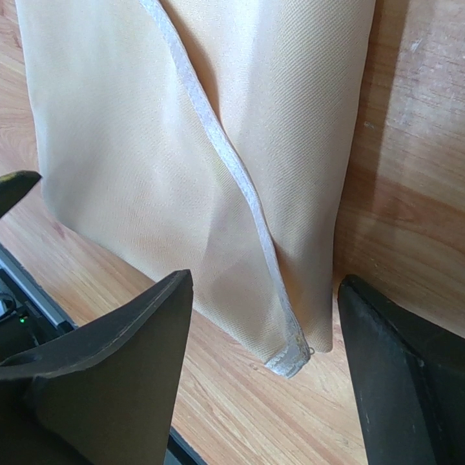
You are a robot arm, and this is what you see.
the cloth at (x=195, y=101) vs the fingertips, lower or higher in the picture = Higher.
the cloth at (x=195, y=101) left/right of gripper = Left.
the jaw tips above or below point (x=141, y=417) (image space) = Above.
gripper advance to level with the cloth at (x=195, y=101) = 0.05 m.
